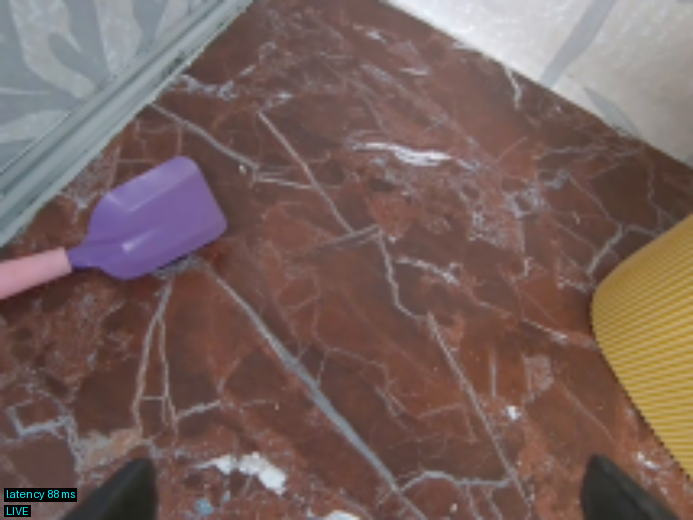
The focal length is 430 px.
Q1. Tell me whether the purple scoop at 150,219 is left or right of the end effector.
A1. left

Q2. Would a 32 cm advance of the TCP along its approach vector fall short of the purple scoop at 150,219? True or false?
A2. false

